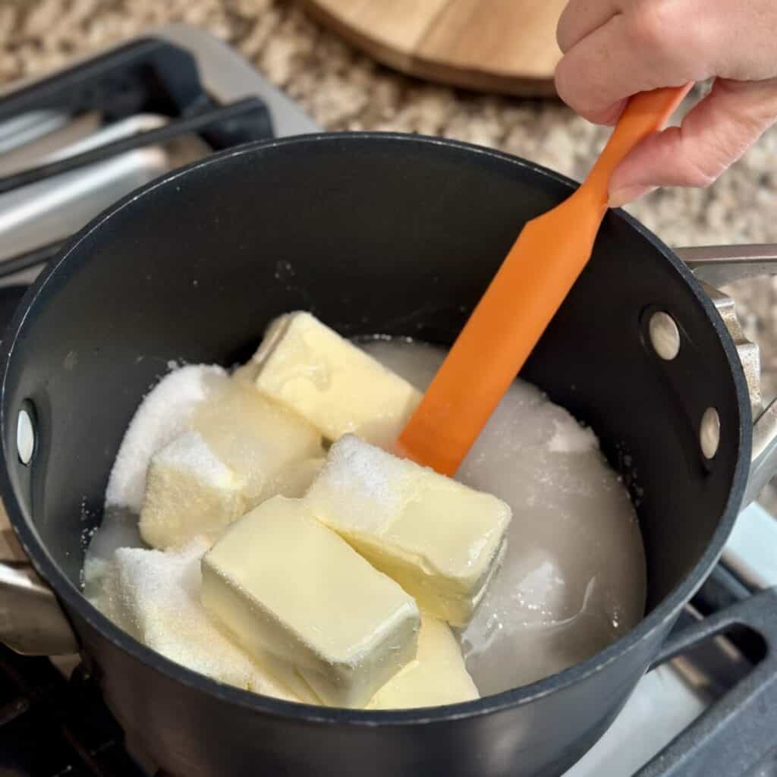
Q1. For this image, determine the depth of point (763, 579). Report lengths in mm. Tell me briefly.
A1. Around 575 mm.

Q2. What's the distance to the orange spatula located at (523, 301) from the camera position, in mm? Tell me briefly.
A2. Around 553 mm.

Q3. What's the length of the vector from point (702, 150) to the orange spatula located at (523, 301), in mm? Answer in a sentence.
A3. The distance is about 87 mm.

